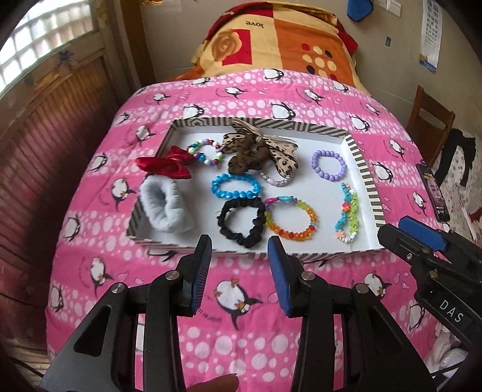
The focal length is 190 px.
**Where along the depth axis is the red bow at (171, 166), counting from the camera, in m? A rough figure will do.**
0.23 m

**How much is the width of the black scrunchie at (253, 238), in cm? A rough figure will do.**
6 cm

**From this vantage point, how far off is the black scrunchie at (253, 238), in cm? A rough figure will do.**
21 cm

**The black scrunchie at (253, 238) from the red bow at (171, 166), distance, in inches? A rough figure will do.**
5 in

